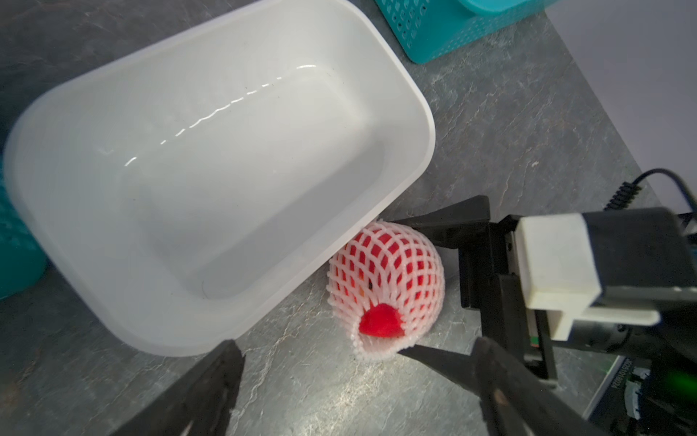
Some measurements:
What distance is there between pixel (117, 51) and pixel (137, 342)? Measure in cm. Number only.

22.3

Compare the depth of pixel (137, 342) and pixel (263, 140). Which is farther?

pixel (263, 140)

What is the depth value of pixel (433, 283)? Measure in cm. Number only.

15.7

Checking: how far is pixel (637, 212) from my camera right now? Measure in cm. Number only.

10.9

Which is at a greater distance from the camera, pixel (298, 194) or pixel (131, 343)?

pixel (298, 194)

